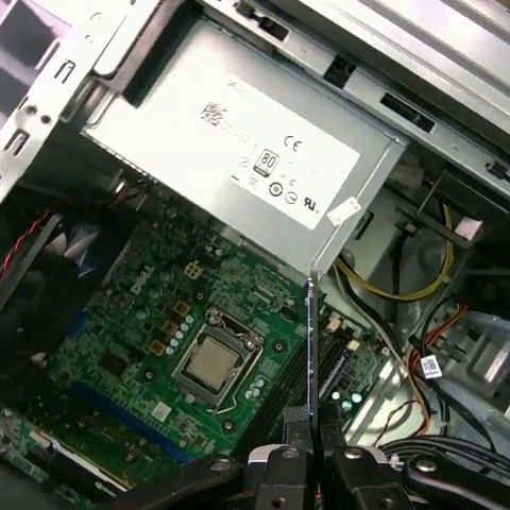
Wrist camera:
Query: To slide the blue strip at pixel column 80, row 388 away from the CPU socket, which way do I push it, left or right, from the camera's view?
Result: left
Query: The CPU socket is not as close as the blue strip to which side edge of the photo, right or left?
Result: left
